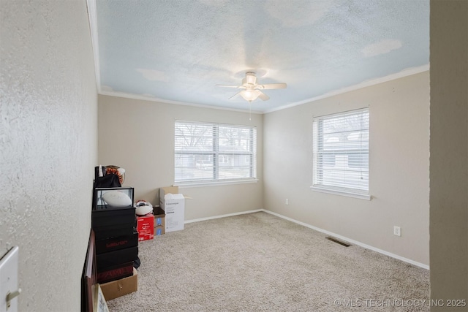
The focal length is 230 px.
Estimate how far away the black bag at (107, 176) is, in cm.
271.3
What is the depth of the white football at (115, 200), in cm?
216.6
